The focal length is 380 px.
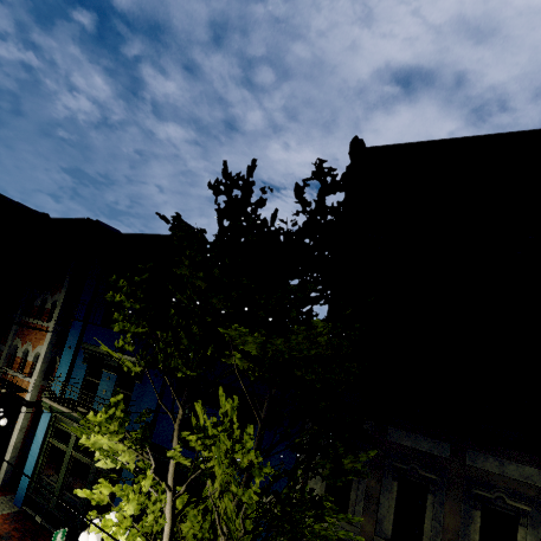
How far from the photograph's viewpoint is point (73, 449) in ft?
43.8

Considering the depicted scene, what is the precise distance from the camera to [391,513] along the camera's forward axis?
29.7 feet

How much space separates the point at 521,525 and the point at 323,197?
758 cm

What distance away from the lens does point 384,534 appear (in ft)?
29.6

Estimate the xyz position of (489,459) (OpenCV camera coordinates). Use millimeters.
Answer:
(4530, 3973, 8574)

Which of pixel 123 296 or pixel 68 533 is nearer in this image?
pixel 123 296

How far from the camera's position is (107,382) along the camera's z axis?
13734 mm

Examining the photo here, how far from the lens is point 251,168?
7.97 meters

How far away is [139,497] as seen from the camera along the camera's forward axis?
635 centimetres

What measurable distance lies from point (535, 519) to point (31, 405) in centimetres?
1719

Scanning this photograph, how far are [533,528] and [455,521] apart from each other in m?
1.35

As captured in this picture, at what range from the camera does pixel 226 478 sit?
650cm

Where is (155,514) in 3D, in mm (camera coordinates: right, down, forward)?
(-2060, 4280, 6513)

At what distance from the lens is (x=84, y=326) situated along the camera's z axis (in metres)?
15.1

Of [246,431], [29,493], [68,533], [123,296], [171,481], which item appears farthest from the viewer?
[29,493]

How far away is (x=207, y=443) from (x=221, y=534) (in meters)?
2.14

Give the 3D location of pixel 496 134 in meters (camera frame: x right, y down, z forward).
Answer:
(5.62, -3.47, 10.25)

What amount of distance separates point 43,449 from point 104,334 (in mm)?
4961

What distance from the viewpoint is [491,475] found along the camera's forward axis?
8.43 metres

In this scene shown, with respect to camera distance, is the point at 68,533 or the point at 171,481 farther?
the point at 68,533

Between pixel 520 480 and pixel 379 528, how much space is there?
3.15m

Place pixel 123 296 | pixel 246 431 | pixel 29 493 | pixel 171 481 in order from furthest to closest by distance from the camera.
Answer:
pixel 29 493 → pixel 171 481 → pixel 246 431 → pixel 123 296
